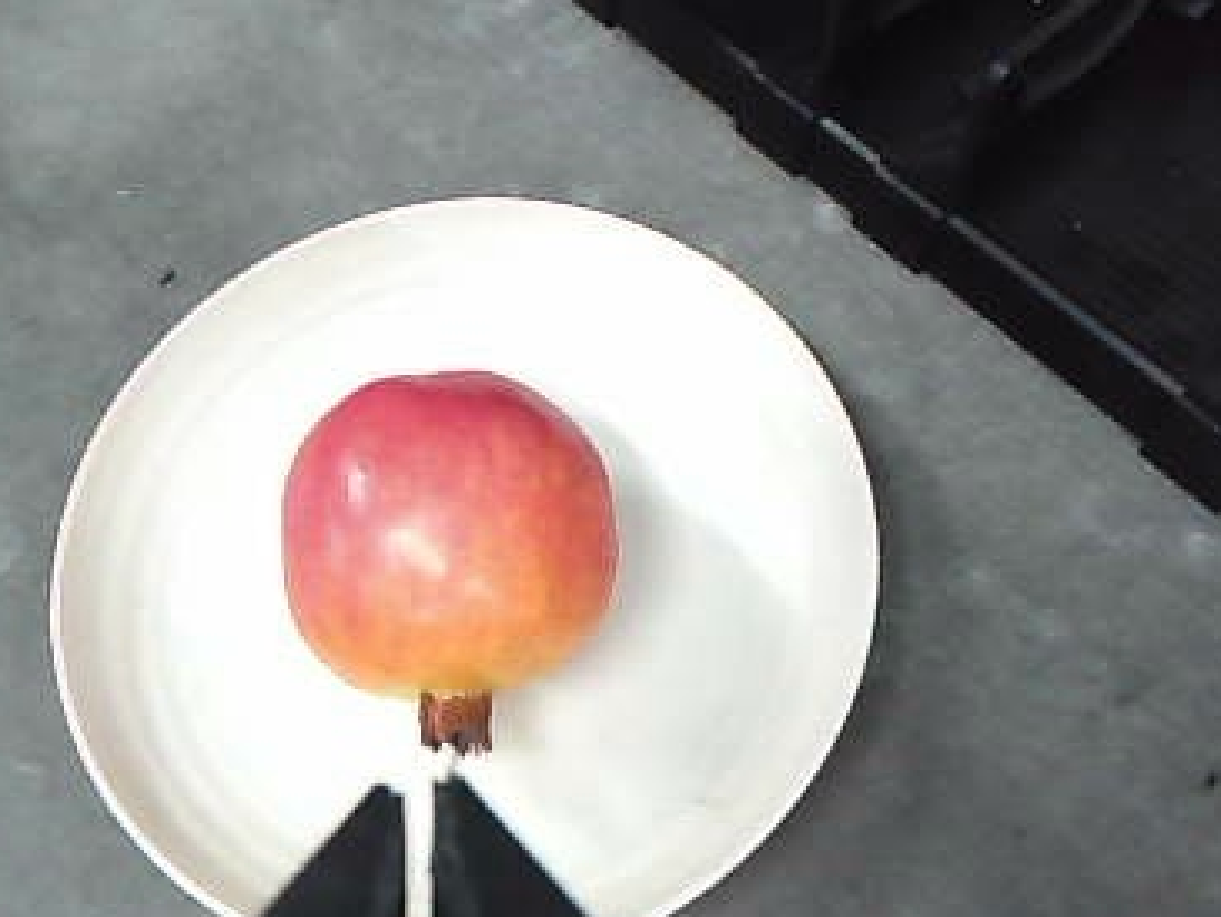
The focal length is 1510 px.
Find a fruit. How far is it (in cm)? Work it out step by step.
Location: (446, 507)
Opposite edges: (318, 423), (570, 653)
Size in the image = sqrt((570 - 318)^2 + (653 - 423)^2) = 341 px
Actual size: about 7.6 cm
Distance = focal length * actual size / size in the image = 1510 * 7.6 / 341 = 33.7 cm
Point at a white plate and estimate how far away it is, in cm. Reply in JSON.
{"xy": [640, 768], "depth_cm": 35.8}
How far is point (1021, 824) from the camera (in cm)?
34.1
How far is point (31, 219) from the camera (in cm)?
46.7
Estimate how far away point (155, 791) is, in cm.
36.2
